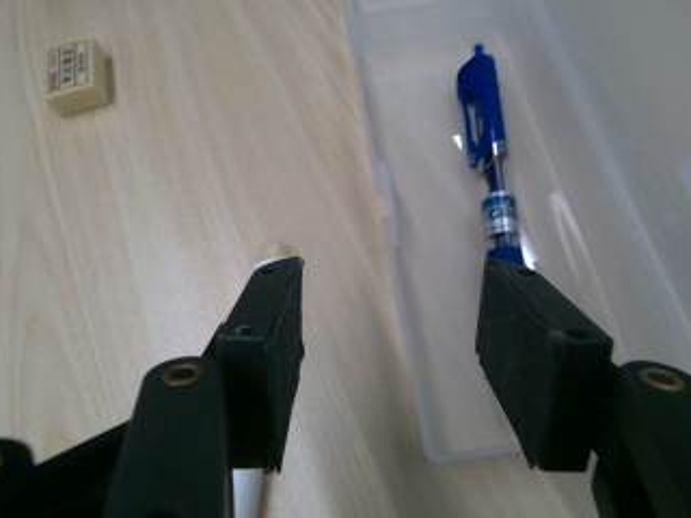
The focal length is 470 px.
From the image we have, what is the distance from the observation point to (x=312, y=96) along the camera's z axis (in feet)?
0.659

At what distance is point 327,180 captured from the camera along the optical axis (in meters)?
0.182

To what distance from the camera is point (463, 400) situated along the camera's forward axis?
144mm

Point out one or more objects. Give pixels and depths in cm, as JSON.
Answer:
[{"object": "blue pen", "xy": [486, 162], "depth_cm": 16.6}, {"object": "small cream-coloured eraser", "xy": [80, 74], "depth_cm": 20.1}]

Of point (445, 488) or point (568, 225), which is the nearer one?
point (445, 488)

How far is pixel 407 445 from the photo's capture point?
140mm

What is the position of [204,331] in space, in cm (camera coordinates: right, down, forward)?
(-4.8, 2.5, 16.1)

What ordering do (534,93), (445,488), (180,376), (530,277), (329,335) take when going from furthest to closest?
(534,93) → (329,335) → (445,488) → (530,277) → (180,376)

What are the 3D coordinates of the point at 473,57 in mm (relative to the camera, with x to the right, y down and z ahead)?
(51, -81, 187)

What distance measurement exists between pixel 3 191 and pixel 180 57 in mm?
96

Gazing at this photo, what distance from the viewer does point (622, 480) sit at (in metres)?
0.064

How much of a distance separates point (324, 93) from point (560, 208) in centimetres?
10.6

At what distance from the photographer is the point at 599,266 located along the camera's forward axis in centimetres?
15.6

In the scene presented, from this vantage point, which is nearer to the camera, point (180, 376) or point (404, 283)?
point (180, 376)

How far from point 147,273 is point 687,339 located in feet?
0.597

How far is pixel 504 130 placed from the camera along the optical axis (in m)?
0.172

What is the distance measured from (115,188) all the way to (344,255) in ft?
0.326

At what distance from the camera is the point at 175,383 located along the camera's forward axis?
6.5 centimetres
